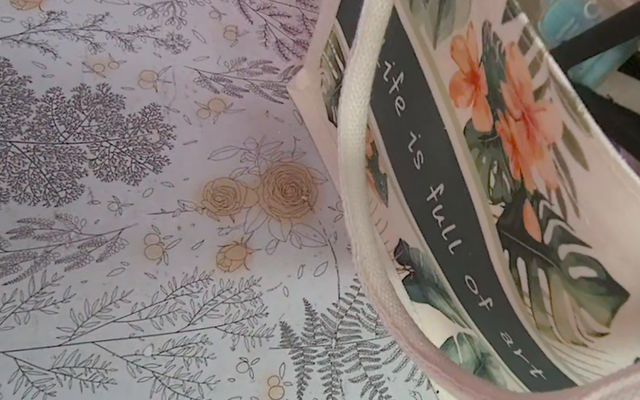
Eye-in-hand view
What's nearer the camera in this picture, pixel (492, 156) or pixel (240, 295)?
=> Pixel (492, 156).
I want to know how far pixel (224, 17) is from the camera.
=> 0.435m.
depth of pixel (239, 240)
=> 0.365m.
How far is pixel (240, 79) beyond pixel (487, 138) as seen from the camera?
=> 0.222m.
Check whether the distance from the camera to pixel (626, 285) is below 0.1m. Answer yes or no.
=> No.
